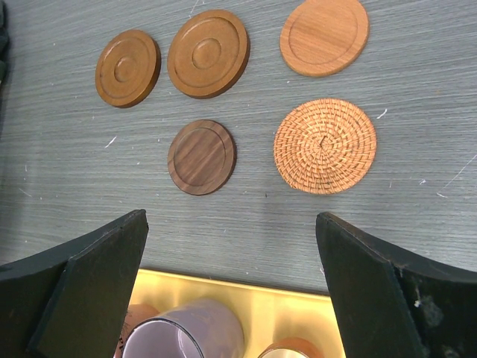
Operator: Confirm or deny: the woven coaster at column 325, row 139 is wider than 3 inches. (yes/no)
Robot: yes
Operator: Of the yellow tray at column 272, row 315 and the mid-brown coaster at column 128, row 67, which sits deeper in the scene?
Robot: the mid-brown coaster
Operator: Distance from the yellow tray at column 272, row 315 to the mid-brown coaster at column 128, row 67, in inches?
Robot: 14.3 inches
